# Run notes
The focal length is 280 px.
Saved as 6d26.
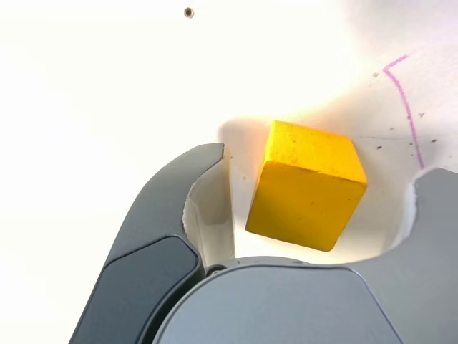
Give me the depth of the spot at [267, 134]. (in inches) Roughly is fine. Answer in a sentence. The spot at [267, 134] sits about 6 inches away.
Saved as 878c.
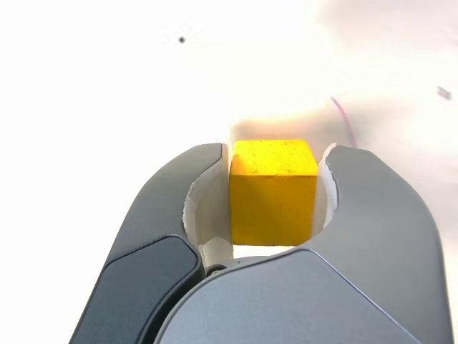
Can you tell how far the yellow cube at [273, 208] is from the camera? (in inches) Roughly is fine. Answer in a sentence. It's 5 inches away.
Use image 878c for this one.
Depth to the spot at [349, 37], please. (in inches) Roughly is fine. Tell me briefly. Somewhere near 5 inches.
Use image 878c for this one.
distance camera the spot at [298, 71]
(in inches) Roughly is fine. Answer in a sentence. The depth is 6 inches.
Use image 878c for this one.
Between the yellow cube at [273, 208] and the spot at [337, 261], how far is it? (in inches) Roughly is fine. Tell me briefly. approx 2 inches
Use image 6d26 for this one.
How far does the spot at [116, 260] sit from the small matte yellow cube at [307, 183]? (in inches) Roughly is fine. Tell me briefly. approx 3 inches
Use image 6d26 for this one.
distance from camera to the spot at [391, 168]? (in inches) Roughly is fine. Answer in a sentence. The camera is 5 inches from the spot at [391, 168].
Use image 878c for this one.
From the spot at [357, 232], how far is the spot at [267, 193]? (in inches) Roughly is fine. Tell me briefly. Roughly 2 inches.
